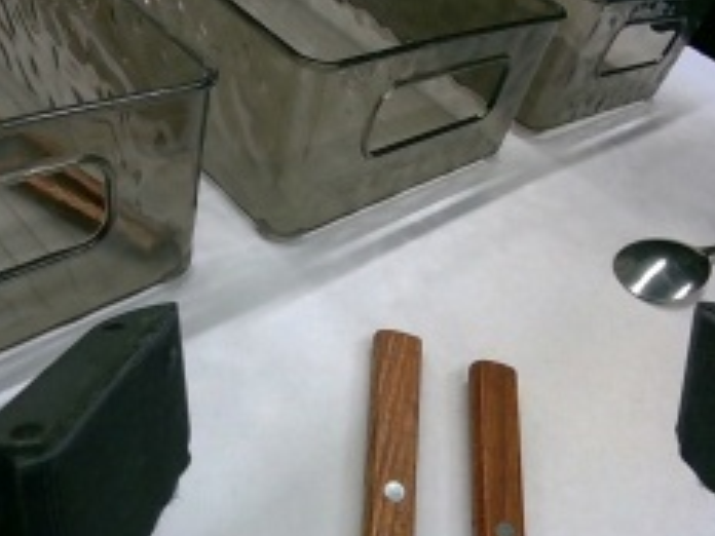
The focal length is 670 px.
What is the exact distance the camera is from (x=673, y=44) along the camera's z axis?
40.6 centimetres

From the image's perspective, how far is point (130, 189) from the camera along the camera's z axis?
0.19 meters

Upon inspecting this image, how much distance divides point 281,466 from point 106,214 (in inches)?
3.43

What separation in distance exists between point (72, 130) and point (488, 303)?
0.16 meters

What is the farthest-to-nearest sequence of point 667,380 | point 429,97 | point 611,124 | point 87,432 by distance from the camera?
point 611,124, point 429,97, point 667,380, point 87,432

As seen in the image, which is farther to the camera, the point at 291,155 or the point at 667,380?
the point at 667,380

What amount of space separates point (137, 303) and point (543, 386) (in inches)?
5.67

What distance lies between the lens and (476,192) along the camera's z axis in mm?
316

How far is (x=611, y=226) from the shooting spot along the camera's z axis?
1.066 feet

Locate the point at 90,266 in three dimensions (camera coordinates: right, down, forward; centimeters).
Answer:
(-7.8, 0.0, 19.8)

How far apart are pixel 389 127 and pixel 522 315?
0.407 feet

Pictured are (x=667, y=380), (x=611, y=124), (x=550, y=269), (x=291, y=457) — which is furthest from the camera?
(x=611, y=124)

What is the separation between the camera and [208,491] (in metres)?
0.18

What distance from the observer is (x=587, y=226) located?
0.32 meters

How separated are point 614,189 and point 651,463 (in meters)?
0.17

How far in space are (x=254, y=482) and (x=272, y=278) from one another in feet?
0.27

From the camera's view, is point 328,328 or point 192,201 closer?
point 192,201

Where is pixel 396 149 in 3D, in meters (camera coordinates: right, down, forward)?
(0.016, -0.047, 0.268)

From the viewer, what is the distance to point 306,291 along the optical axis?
0.801 ft

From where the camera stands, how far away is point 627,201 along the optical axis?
13.61 inches

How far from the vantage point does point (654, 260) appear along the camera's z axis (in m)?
0.31

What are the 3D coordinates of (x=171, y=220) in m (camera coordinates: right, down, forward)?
(-0.058, -0.015, 0.212)

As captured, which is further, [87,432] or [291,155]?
[291,155]
